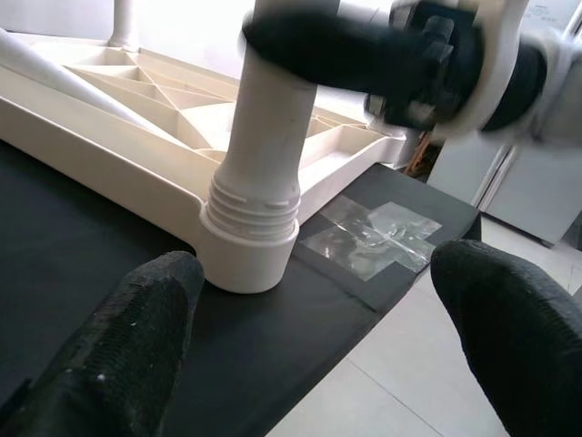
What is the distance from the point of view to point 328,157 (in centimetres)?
41.7

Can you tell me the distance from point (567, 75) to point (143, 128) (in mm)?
237

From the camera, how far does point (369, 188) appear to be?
38.1cm

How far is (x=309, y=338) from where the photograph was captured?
0.181 metres

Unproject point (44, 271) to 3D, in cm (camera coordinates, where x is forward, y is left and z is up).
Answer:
(17.4, 11.7, -2.5)

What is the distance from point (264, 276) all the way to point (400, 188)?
255 mm

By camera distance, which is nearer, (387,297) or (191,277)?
(191,277)

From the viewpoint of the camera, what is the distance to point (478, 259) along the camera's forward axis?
83 millimetres

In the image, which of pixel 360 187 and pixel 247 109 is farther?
pixel 360 187

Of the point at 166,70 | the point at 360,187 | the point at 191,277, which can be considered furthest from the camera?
the point at 166,70

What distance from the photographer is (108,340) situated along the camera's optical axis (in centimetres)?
6.0

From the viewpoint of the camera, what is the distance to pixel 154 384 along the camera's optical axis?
66mm

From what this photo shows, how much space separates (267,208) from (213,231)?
0.027 m

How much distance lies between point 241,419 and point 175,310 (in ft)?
0.268

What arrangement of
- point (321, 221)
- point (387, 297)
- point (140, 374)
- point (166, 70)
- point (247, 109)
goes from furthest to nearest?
point (166, 70)
point (321, 221)
point (387, 297)
point (247, 109)
point (140, 374)

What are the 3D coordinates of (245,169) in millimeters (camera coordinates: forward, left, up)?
(166, 22, 22)

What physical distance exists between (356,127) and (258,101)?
31.3 centimetres

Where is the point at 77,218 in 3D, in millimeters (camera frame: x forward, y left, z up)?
(214, 125, 0)

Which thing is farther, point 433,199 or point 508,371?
point 433,199

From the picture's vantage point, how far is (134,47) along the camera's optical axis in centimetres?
53.8

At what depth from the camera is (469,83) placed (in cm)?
14.5

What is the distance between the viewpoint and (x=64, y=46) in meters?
0.464

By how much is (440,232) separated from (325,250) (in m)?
0.137
